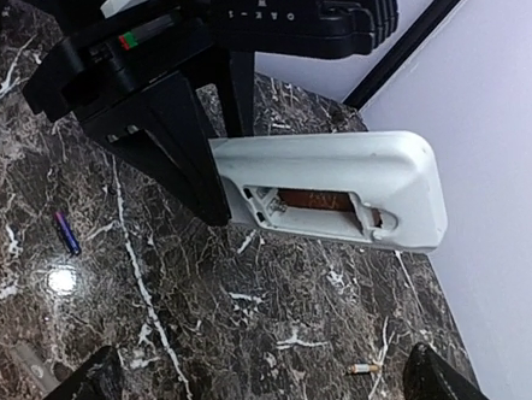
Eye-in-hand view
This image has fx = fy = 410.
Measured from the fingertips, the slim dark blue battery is 31.1 centimetres away.
